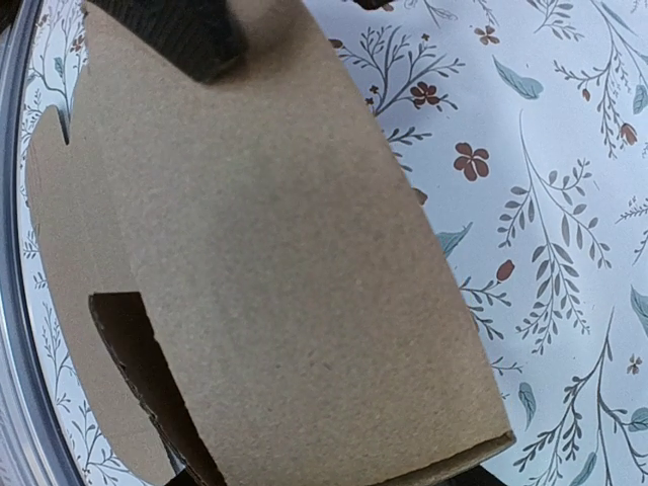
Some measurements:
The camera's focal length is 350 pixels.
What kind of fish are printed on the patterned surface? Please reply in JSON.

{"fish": null, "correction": "The surface is printed with flowers, leaves and sprigs, not fish."}

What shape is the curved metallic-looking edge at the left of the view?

It bends in a smooth arc, like part of a circle or oval.

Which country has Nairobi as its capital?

Kenya

distance from camera to the point at 103,361? Give it in millimetres.

160 millimetres.

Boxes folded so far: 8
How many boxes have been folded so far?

8 boxes

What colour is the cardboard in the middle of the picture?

The cardboard is light brown.

Would the box at 284,253 be more than 80 millimetres from the camera in this shot?

No.

